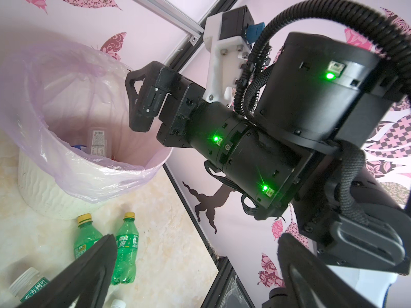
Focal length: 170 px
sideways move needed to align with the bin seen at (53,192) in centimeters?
25.7 to the left

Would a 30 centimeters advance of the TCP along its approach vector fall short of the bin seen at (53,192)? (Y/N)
N

